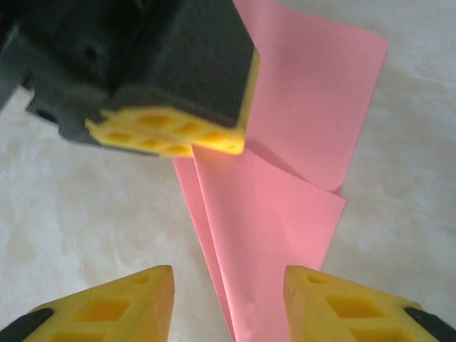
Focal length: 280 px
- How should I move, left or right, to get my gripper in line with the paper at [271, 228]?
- Right
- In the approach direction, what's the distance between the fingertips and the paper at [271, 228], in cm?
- 4.1 centimeters
